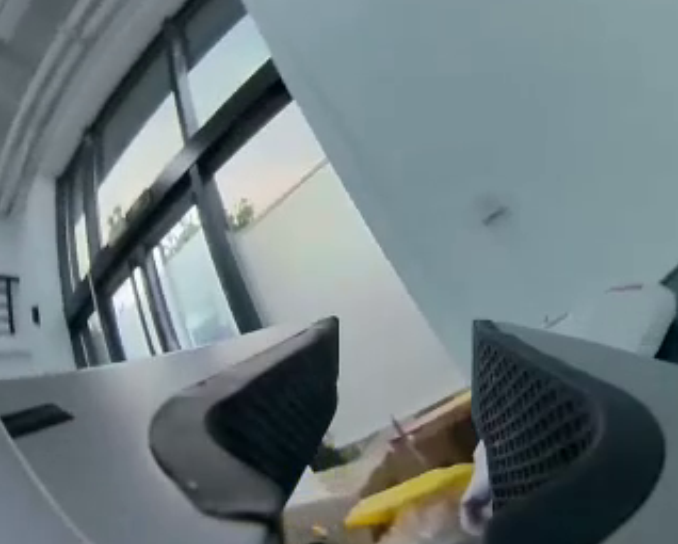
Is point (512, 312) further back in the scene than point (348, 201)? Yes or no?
No.
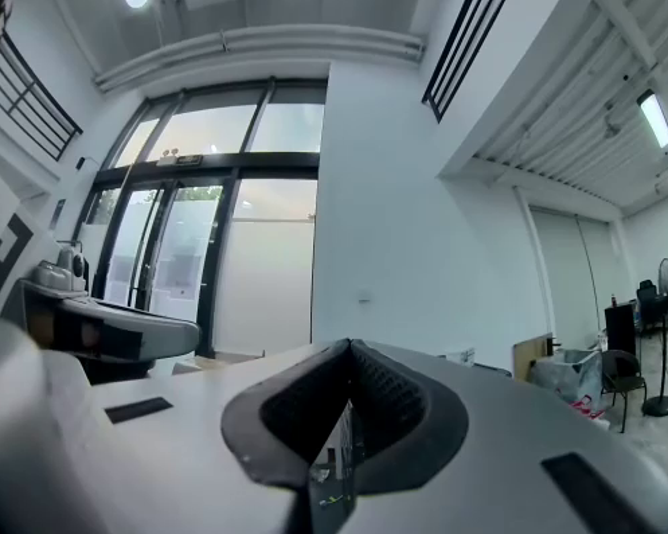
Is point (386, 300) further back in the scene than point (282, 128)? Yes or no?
No.
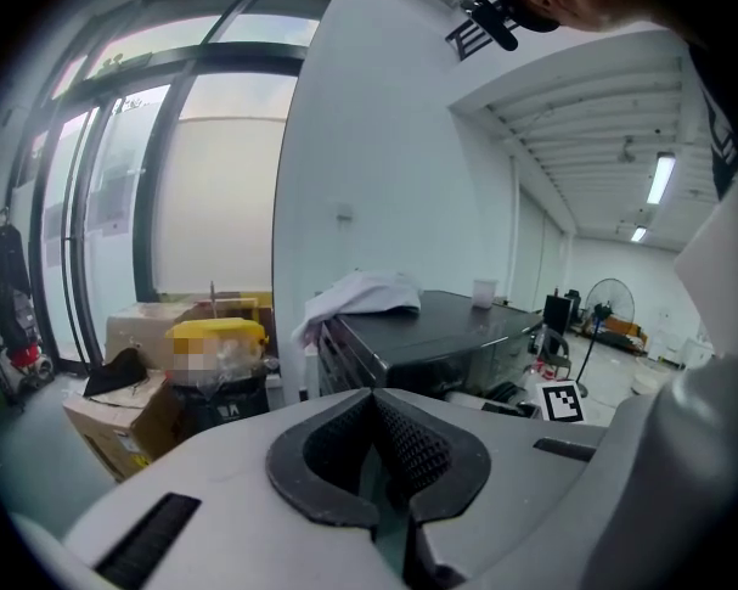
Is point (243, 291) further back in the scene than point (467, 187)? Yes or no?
No.
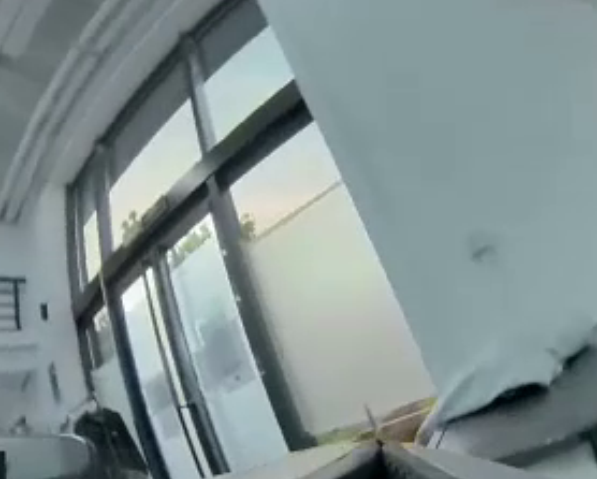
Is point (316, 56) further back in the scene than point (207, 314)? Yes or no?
No.
